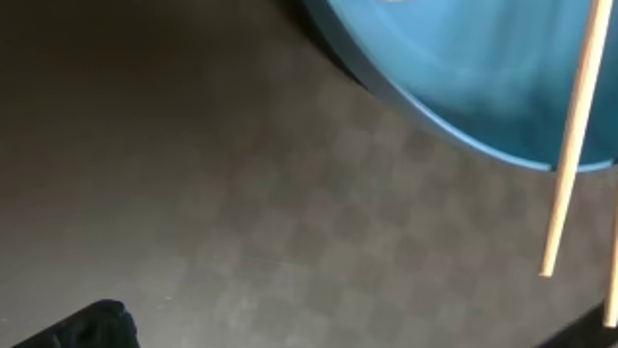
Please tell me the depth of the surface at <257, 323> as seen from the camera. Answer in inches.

Around 8.1 in

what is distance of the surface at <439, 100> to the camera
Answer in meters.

Around 0.232 m

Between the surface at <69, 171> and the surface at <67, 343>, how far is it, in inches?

Around 4.2 in

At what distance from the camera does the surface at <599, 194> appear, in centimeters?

Around 26.6 cm

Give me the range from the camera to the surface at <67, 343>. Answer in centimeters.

Around 9.1 cm

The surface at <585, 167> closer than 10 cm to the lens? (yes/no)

No

